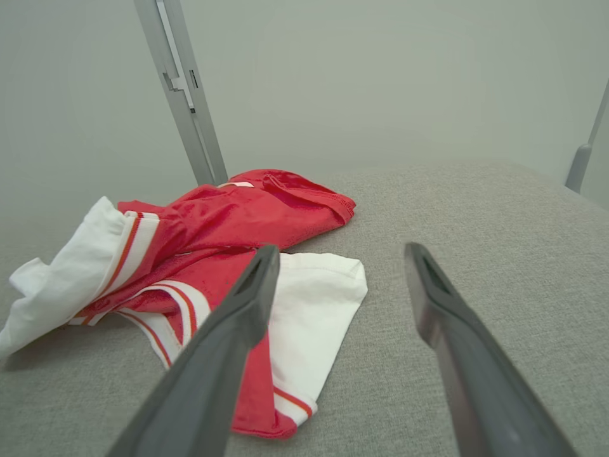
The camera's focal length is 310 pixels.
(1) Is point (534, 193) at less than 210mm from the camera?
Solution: No.
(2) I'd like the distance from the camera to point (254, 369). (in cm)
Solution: Approximately 18.3cm.
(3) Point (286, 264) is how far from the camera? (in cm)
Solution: Approximately 26.2cm.
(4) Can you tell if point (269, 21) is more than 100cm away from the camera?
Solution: No.
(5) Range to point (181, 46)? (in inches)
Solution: Approximately 25.0in.
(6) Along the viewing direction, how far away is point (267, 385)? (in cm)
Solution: Approximately 17.4cm.
